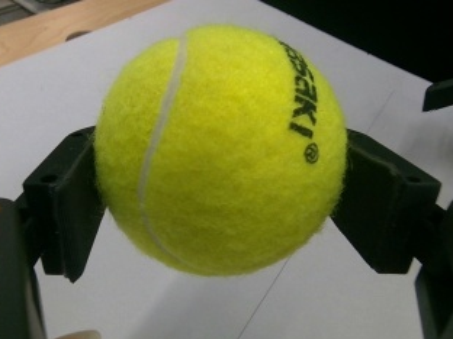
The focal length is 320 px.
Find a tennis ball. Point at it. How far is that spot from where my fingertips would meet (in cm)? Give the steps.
Where the fingertips would meet: pixel (207, 160), depth: about 10.8 cm
Tennis ball: pixel (221, 132), depth: about 6.7 cm
Ahead = object depth - fingertip depth = 6.7 - 10.8 = -4.1 cm
Right of the fingertips: about 0.1 cm
Down from the fingertips: about -0.4 cm
Distance = sqrt(ahead^2 + right^2 + down^2) = sqrt((-4.1)^2 + 0.1^2 + (-0.4)^2) = 4.1 cm
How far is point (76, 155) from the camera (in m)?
0.086
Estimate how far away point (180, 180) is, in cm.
7.0
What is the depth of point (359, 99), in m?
0.355
